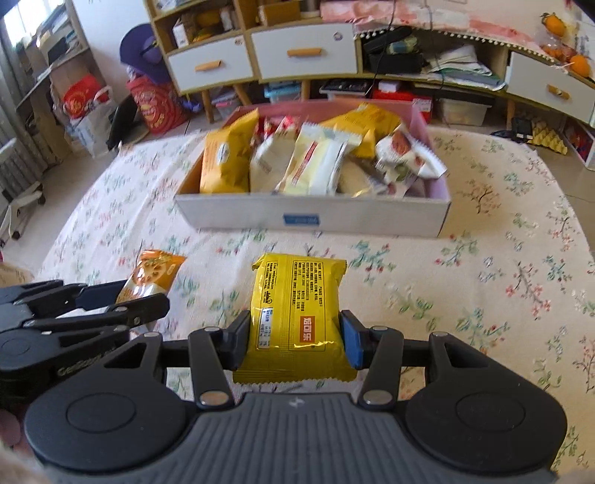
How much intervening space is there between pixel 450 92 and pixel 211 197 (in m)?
0.97

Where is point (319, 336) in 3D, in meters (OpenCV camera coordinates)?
(0.011, 0.037, 0.120)

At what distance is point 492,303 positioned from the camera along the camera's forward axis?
0.18 m

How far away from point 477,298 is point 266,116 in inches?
13.42

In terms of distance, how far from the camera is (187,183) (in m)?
0.26

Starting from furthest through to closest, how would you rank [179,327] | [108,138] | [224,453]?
[108,138], [179,327], [224,453]

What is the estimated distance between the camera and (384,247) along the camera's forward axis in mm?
229

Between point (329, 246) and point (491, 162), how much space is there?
9.97 inches

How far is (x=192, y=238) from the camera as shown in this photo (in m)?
0.28

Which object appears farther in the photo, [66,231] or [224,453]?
[66,231]

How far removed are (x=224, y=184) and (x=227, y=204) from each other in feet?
0.07

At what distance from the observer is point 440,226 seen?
21.3 cm

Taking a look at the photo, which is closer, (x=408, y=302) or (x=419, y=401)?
(x=419, y=401)

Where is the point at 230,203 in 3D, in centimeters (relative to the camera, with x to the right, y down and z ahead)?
(-5.8, -4.5, 23.9)

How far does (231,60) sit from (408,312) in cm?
106.9

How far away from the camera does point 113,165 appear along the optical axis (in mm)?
448

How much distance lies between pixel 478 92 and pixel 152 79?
1.36 m

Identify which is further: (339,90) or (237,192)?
(339,90)

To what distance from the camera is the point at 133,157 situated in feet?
1.44

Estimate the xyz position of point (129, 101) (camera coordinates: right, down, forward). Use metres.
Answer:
(-0.893, -0.818, 1.130)

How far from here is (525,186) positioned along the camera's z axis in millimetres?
246

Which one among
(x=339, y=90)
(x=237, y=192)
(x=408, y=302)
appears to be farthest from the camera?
(x=339, y=90)

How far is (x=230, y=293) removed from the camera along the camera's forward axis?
228 millimetres
